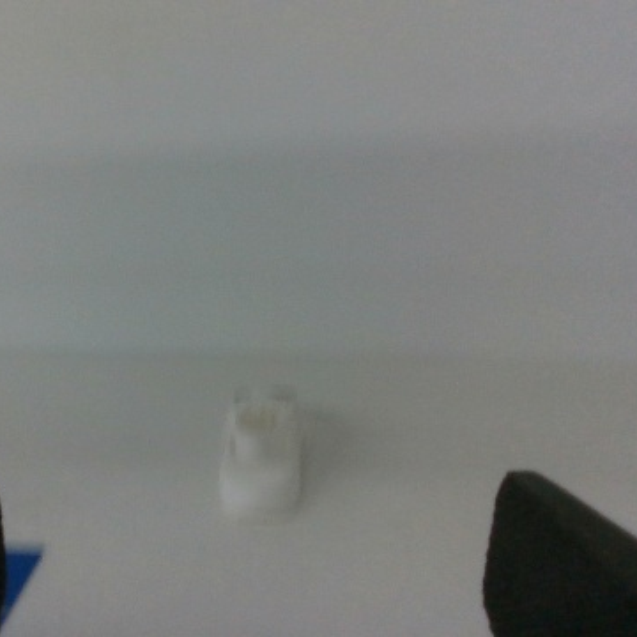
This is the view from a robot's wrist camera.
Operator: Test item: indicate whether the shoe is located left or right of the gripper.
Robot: right
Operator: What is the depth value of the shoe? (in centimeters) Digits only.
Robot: 47.9
